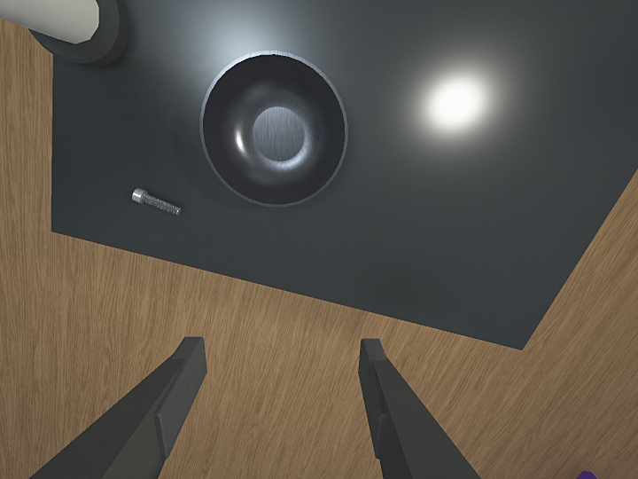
Q: Distance of the bowl at (x=274, y=129) from the gripper fingertips?
A) 5.0 in
B) 2.3 in
C) 10.6 in
D) 1.1 in
A: C
Q: From the fingertips, how would one move along the gripper's axes to arrive at the bolt at (x=154, y=201)?
A) left 6.6 in, down 0.8 in, forward 9.6 in
B) right 6.6 in, down 0.8 in, forward 9.6 in
C) right 6.6 in, up 0.8 in, forward 9.6 in
D) left 6.6 in, up 0.8 in, forward 9.6 in
A: D
Q: If the hand keeps moving straight where it points, how far until the fingertips are level with pixel (x=229, y=61)?
A) 9.8 in
B) 5.8 in
A: A
Q: what sideways move puts the gripper in line with pixel (x=229, y=61)?
A) left 2.8 in
B) right 2.8 in
A: A
Q: How much lateral travel brings the tool tip in line with pixel (x=466, y=274)?
A) right 8.6 in
B) left 8.6 in
A: A
